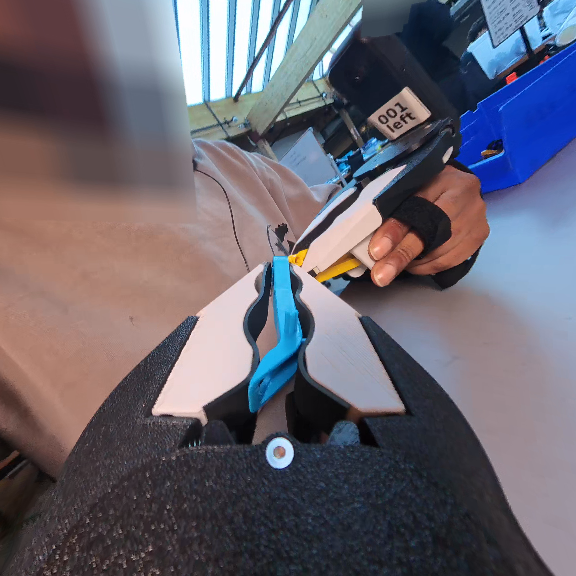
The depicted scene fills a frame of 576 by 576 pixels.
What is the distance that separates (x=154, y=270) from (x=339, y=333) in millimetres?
208

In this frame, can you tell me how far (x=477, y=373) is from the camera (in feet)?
0.53

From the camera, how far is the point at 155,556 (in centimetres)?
3.8

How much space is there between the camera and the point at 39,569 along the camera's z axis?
39 millimetres

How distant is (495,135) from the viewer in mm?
563

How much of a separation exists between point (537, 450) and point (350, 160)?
3986 mm

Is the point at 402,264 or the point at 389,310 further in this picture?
the point at 389,310

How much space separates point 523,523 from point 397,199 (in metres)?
0.16

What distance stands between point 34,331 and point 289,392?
0.719ft

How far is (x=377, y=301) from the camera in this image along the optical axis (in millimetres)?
316

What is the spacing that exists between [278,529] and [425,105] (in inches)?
9.86

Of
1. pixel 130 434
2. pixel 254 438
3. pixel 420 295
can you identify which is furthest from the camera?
pixel 420 295

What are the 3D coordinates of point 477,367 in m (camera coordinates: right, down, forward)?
(0.123, 0.052, 0.166)

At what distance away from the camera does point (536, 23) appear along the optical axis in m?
1.80

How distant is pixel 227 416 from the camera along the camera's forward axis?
0.07 metres

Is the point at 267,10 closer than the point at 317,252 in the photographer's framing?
No

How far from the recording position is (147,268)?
0.23m

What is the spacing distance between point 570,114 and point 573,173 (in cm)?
13.8

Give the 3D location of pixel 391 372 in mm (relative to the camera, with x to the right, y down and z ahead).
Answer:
(30, 25, 74)

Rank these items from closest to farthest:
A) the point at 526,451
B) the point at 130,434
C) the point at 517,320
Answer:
the point at 130,434, the point at 526,451, the point at 517,320

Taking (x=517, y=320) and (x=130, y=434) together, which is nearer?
(x=130, y=434)

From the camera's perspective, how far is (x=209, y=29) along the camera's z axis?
168.44 inches

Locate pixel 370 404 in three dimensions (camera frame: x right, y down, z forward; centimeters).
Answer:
(2.1, 3.0, 6.5)
